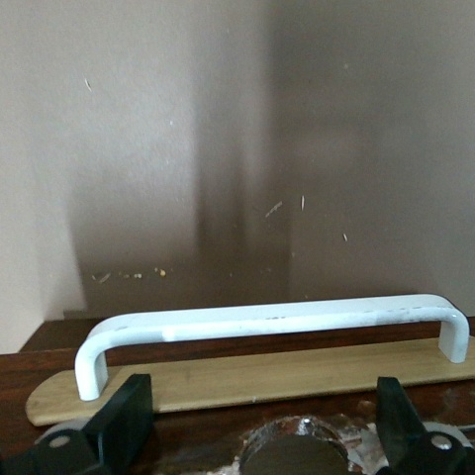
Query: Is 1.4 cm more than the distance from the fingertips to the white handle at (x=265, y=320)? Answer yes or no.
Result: No
